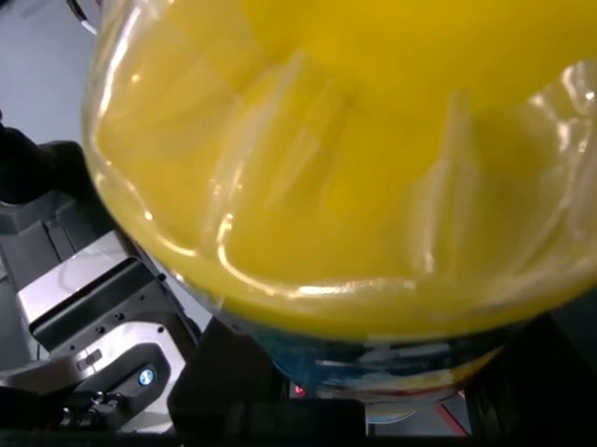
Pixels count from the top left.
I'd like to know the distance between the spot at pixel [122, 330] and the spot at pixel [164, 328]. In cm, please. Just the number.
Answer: 5.0
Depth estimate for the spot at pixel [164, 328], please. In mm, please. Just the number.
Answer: 477
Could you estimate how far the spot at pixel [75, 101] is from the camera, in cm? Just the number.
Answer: 207.2
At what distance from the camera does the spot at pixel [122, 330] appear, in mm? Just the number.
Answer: 485
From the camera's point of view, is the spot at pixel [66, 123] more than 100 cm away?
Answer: Yes
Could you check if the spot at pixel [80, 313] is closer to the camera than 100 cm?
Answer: Yes
